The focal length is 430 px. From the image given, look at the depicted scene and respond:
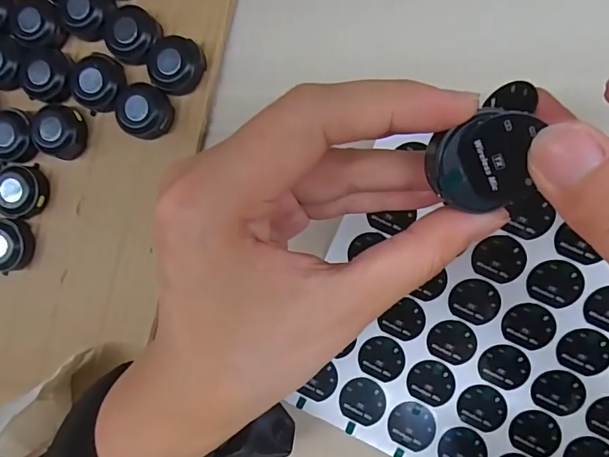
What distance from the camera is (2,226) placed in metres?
0.254

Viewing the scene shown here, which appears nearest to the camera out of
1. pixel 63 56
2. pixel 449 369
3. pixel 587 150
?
pixel 587 150

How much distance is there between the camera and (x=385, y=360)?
0.235 meters

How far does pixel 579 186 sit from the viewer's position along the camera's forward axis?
0.352 ft

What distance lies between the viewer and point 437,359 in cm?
23.0

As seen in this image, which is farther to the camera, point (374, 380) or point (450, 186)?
point (374, 380)

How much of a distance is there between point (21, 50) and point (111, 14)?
2.30 inches

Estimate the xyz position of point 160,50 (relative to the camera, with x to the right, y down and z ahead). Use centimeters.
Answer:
(-7.8, -9.6, 23.4)

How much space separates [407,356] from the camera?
23.3 cm

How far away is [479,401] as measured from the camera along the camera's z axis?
8.92 inches

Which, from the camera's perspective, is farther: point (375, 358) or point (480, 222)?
point (375, 358)

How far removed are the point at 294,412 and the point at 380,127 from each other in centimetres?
17.5

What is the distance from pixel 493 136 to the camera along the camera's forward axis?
0.388 feet

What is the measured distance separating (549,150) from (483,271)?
116mm

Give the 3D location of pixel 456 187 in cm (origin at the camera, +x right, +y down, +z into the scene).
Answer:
(4.4, -1.2, 12.6)

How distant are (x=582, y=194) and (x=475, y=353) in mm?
140

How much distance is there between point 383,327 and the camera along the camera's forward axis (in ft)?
0.767

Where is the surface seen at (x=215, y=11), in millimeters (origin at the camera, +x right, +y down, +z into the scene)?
(-50, -121, 242)

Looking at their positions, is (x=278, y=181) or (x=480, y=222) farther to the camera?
(x=480, y=222)

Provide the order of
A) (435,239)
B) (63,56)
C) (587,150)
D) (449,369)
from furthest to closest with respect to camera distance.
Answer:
(63,56) → (449,369) → (435,239) → (587,150)

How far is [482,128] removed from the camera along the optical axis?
0.118m

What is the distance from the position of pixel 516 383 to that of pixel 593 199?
0.151 meters

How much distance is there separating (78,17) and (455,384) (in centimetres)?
28.7
